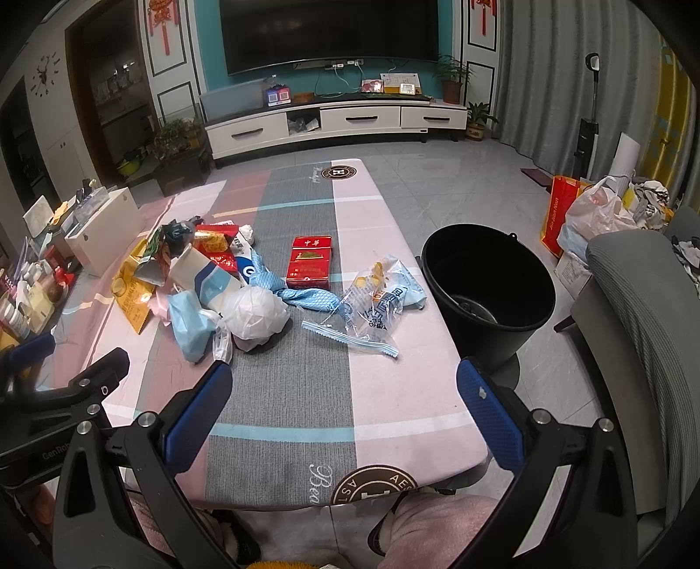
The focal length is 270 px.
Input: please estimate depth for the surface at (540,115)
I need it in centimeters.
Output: The camera is 150.0 centimeters from the surface at (540,115).
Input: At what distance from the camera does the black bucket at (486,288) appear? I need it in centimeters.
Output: 49.4 centimeters.
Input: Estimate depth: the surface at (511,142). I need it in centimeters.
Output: Maybe 200.0 centimeters.
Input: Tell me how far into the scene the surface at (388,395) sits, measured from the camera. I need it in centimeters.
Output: Its depth is about 26.0 centimeters.
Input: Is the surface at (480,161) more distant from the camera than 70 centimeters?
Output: Yep.
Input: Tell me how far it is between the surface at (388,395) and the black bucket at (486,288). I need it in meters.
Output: That's roughly 0.351 meters.
